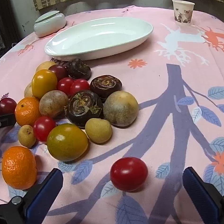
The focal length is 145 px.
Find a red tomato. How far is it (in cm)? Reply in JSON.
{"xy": [128, 174], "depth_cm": 11.1}
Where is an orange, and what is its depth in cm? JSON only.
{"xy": [18, 167], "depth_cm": 10.9}
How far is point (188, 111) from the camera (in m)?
0.17
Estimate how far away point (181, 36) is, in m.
0.29
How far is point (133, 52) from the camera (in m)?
0.26
